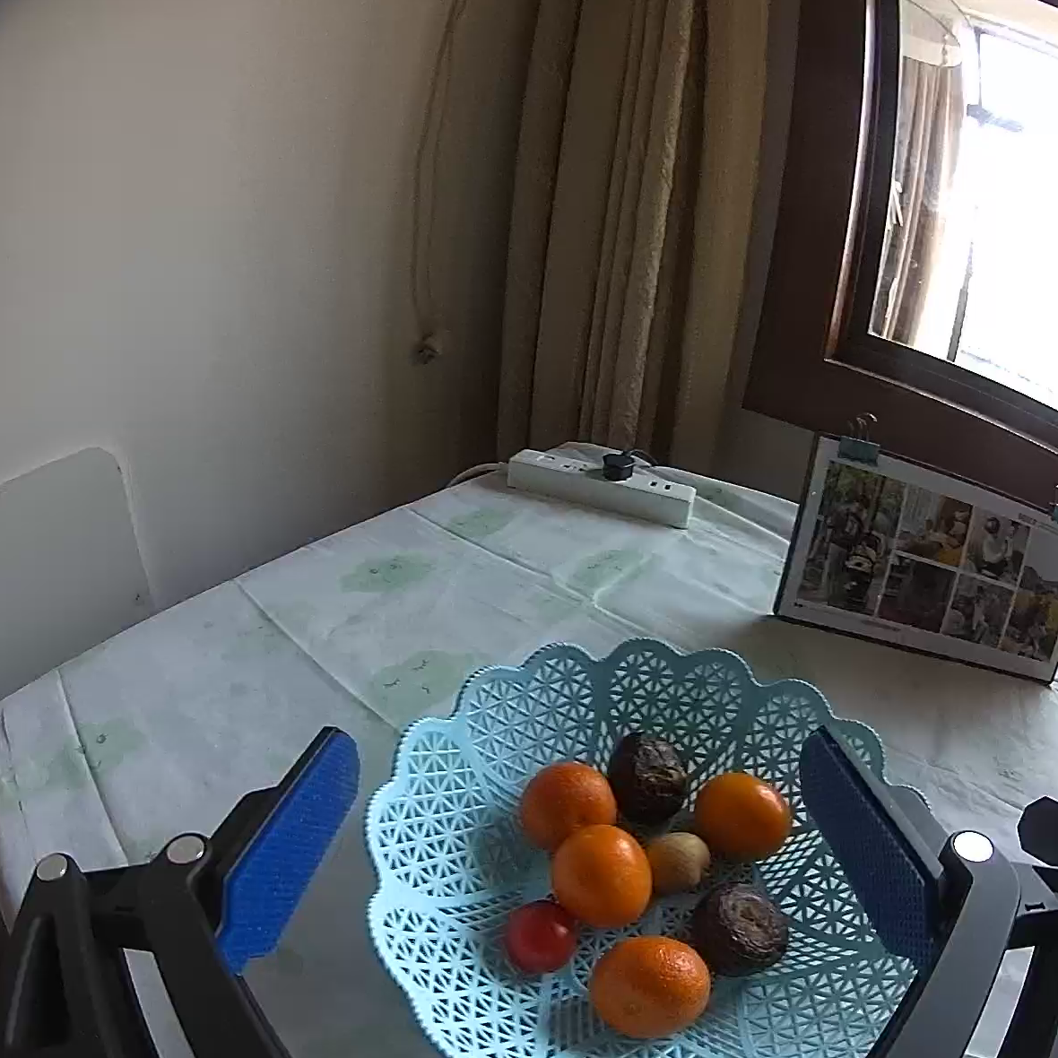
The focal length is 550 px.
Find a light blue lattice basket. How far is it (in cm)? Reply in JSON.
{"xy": [706, 701], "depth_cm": 26.2}
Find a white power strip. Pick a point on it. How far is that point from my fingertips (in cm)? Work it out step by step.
Where the fingertips would meet: at (574, 723), depth: about 13.1 cm
White power strip: at (652, 498), depth: about 51.9 cm
Forward = object depth - fingertip depth = 51.9 - 13.1 = 38.8 cm
Right of the fingertips: about 7.4 cm
Down from the fingertips: about -11.2 cm
Distance = sqrt(forward^2 + right^2 + down^2) = sqrt(38.8^2 + 7.4^2 + (-11.2)^2) = 41.1 cm
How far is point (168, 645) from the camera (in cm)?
28.2
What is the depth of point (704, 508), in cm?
56.6
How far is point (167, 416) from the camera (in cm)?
48.3
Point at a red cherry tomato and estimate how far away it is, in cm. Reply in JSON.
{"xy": [537, 932], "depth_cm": 16.3}
